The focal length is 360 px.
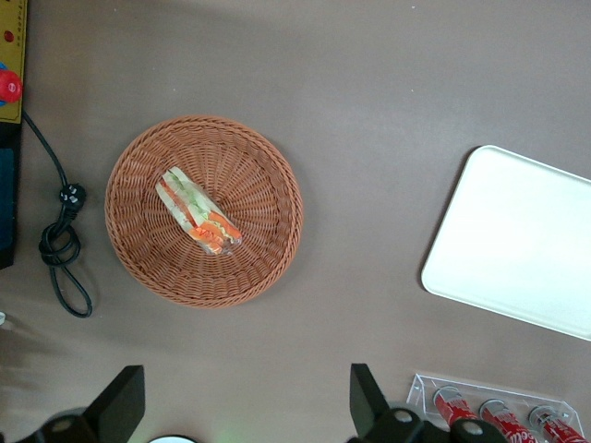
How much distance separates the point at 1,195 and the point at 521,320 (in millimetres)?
864

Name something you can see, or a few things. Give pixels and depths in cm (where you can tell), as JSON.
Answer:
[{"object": "cream tray", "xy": [516, 235], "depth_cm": 60.9}, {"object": "black cable", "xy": [60, 245]}, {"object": "sandwich", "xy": [197, 210], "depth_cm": 49.0}, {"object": "round reddish-brown wicker basket", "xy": [268, 175], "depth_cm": 56.7}]

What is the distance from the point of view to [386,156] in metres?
0.582

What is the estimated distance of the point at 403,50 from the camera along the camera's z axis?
55.4cm

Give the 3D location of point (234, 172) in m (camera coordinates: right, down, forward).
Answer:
(-0.100, -0.085, 0.561)

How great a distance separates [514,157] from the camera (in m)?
0.585

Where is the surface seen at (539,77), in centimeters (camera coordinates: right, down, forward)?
(38.3, -23.7, 56.5)

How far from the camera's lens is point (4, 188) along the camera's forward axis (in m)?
0.518

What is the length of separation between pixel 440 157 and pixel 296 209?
0.835 feet

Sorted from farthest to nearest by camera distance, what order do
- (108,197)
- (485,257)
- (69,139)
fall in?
1. (485,257)
2. (69,139)
3. (108,197)

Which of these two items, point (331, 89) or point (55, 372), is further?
point (55, 372)

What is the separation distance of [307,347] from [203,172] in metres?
0.348

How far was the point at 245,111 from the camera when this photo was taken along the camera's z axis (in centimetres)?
56.1

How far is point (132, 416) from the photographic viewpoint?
131 millimetres

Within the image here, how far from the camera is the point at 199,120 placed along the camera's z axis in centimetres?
51.6

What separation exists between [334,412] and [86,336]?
0.458 meters

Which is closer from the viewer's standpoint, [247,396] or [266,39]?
[266,39]

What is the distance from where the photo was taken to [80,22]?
52.8 cm
